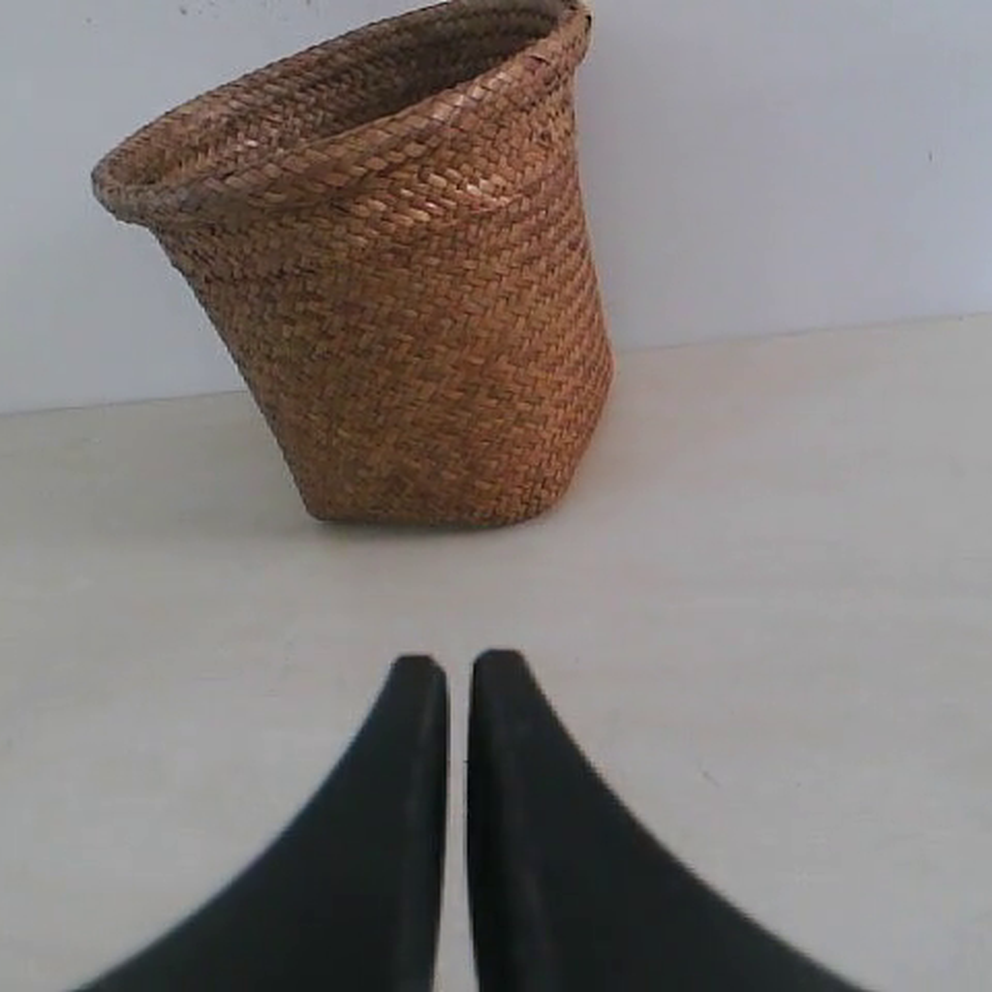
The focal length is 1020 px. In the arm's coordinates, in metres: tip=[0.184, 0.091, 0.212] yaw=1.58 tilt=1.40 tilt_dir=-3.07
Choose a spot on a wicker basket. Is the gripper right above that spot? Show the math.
Wicker basket: at (364, 205)
Going straight down, the gripper lands: below the image
Offset right in the image ≈ -0.049 m
Offset up in the image ≈ 0.342 m
Image right, in the arm's axes = (cos(yaw), sin(yaw)) = (cos(1.58), sin(1.58)) = (-0.009, 1.000)
Image up, in the arm's axes = (-sin(yaw), cos(yaw)) = (-1.000, -0.009)
Move = offset right × image right + offset up × image up = -0.049 × (-0.009, 1.000) + 0.342 × (-1.000, -0.009) = (-0.342, -0.052) m
Goal = tip + move = (0.184, 0.091) + (-0.342, -0.052) = (-0.158, 0.039) m
Length of the move = √((-0.342)² + (-0.052)²) = 0.346 m
Lined up (within 0.02 m)? 0.346 ≥ 0.02, so no
